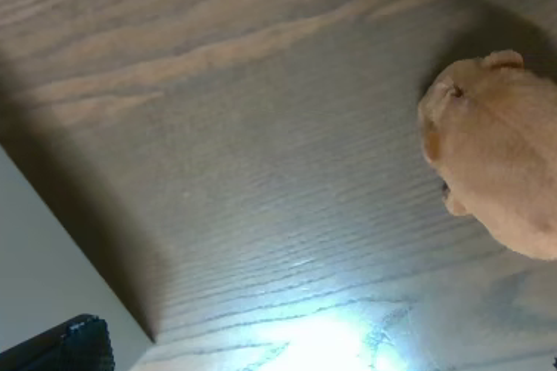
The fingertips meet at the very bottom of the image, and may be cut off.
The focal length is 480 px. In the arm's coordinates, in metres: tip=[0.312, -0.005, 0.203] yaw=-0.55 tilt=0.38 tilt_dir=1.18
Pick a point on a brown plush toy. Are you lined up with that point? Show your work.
Brown plush toy: at (523, 148)
Spot straight below the gripper: (354, 220)
Offset right in the image ≈ 0.080 m
Offset up in the image ≈ 0.046 m
Image right, in the arm's axes = (cos(yaw), sin(yaw)) = (cos(-0.55), sin(-0.55)) = (0.853, -0.523)
Image up, in the arm's axes = (-sin(yaw), cos(yaw)) = (0.523, 0.853)
Move = offset right × image right + offset up × image up = 0.080 × (0.853, -0.523) + 0.046 × (0.523, 0.853) = (0.092, -0.003) m
New position = tip + move = (0.312, -0.005) + (0.092, -0.003) = (0.404, -0.008) m
Distance to move = √(0.092² + (-0.003)²) = 0.092 m
Lined up (within 0.02 m)? 0.092 ≥ 0.02, so no
